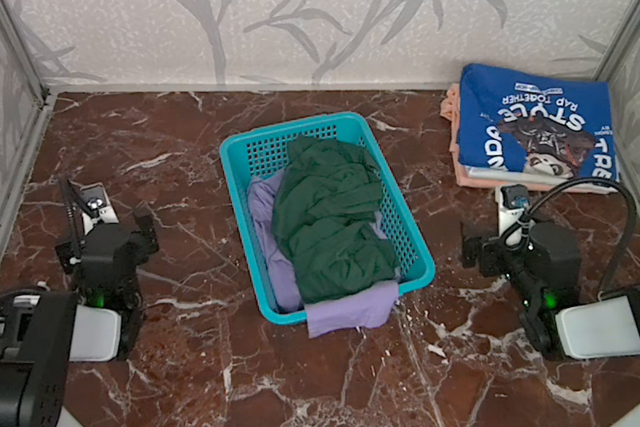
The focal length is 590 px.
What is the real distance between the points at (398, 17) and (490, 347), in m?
0.625
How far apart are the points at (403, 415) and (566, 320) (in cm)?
27.8
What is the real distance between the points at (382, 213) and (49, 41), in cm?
74.7
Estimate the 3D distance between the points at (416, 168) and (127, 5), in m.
0.633
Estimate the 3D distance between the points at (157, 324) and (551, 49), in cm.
93.8
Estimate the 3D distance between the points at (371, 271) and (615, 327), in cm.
34.9
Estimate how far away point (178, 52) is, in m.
1.215
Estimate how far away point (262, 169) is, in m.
1.077
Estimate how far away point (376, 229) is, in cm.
97.5
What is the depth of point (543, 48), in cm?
122.1
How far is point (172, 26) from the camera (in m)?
1.170
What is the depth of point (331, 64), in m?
1.244
